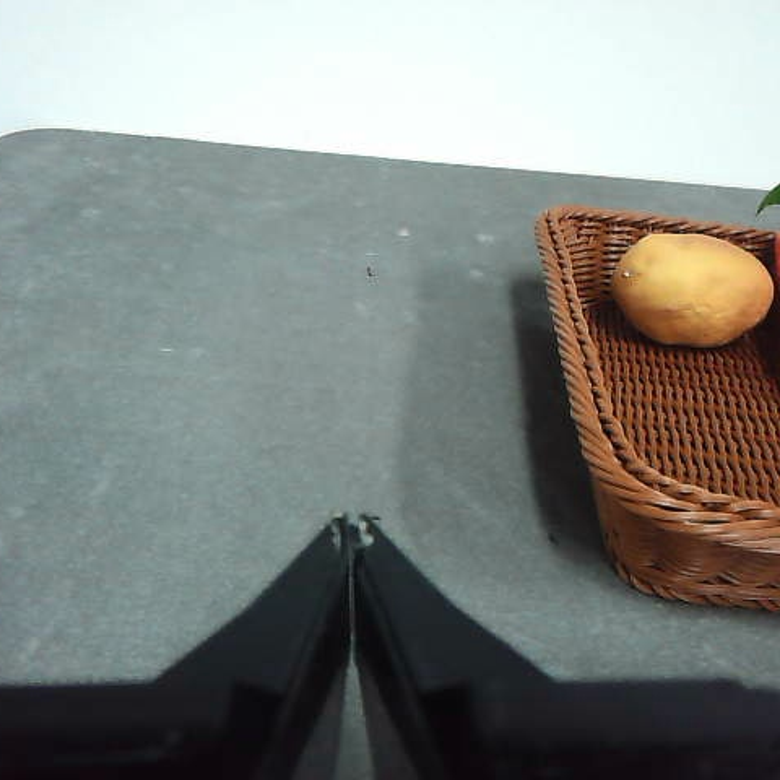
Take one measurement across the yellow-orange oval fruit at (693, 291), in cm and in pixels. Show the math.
Physical size ≈ 6.0 cm
Edge pixels: (693, 234), (693, 346)
Size in the image = 346 - 234 = 112 px
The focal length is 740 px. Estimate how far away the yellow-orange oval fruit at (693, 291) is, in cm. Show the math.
Distance from the camera = focal length * physical size / size in the image = 740 * 6.0 / 112 = 39.6 cm
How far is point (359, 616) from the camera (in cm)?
10.9
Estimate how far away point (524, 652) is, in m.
0.252
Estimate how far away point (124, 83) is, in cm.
69.2
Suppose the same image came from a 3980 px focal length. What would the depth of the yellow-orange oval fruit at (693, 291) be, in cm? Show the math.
Distance from the camera = focal length * physical size / size in the image = 3980 * 6.0 / 112 = 213.2 cm
